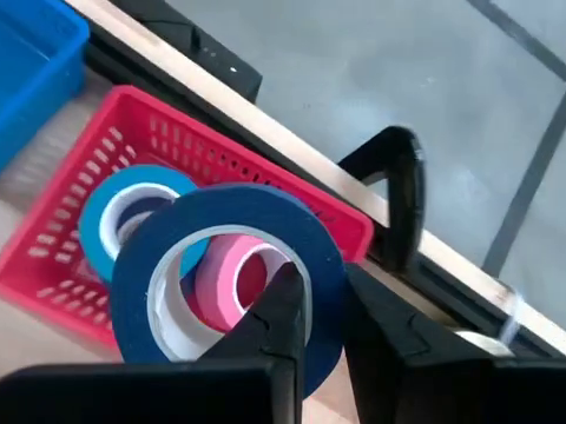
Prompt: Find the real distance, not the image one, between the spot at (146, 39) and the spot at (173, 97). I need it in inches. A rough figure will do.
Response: Just about 2 inches.

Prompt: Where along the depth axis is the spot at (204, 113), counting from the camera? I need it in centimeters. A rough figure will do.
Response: The spot at (204, 113) sits about 24 centimeters away.

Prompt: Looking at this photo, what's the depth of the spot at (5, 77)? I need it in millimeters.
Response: The spot at (5, 77) sits about 227 millimeters away.

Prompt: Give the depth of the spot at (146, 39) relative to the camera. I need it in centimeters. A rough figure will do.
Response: About 25 centimeters from the camera.

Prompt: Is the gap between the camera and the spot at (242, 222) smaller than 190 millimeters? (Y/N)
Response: Y

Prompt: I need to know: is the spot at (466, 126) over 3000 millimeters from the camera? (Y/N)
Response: N

